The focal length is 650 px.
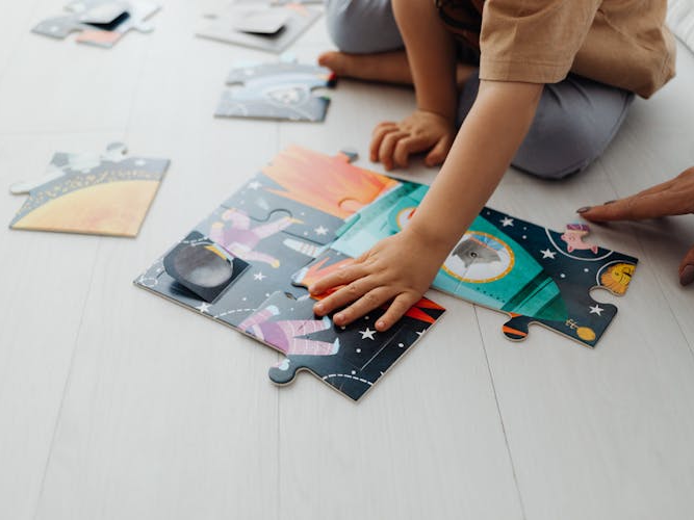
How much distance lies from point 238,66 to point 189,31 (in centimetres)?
24

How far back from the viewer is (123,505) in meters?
0.65

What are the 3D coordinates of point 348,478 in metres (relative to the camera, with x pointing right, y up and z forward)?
(0.00, -0.22, 0.67)

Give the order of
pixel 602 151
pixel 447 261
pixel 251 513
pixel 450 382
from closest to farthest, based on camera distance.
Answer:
pixel 251 513, pixel 450 382, pixel 447 261, pixel 602 151

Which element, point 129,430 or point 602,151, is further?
point 602,151

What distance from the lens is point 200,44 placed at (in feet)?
4.69

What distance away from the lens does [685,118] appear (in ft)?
3.90

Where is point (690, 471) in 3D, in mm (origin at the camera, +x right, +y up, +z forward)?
(351, -217, 671)

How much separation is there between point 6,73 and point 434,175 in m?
0.94

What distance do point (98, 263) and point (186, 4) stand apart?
91 cm

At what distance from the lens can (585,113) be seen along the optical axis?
1042mm

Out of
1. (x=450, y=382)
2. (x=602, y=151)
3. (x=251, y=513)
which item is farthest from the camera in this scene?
(x=602, y=151)

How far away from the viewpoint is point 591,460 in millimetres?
680

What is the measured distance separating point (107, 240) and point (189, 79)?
1.64ft

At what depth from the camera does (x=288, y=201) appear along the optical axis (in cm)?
99

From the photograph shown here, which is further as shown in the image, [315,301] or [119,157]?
[119,157]

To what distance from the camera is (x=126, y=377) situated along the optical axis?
0.76 meters

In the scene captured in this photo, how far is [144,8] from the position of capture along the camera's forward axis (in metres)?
1.55

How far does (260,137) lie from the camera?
1147mm

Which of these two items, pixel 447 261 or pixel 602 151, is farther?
pixel 602 151

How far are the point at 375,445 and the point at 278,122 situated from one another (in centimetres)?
68

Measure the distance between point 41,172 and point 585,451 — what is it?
93 cm

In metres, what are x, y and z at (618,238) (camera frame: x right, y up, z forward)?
(0.39, 0.03, 0.94)
